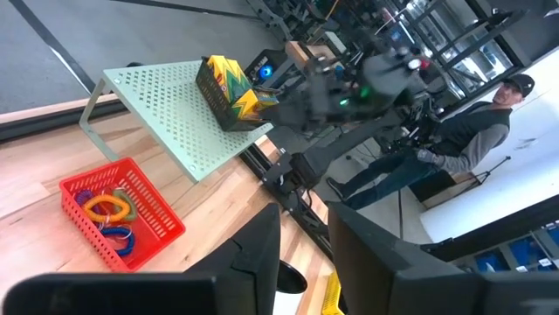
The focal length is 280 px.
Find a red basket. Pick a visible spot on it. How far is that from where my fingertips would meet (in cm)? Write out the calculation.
Where the fingertips would meet: pixel (307, 209), depth ≈ 11.0 cm
Red basket: pixel (158, 227), depth ≈ 47.2 cm
Ahead = object depth - fingertip depth = 47.2 - 11.0 = 36.2 cm
Right of the fingertips ≈ -21.6 cm
Down from the fingertips ≈ 9.3 cm
Total distance = sqrt(ahead^2 + right^2 + down^2) = sqrt(36.2^2 + (-21.6)^2 + 9.3^2) = 43.2 cm
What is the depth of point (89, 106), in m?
0.47
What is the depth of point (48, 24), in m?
1.63
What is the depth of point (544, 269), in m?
3.74
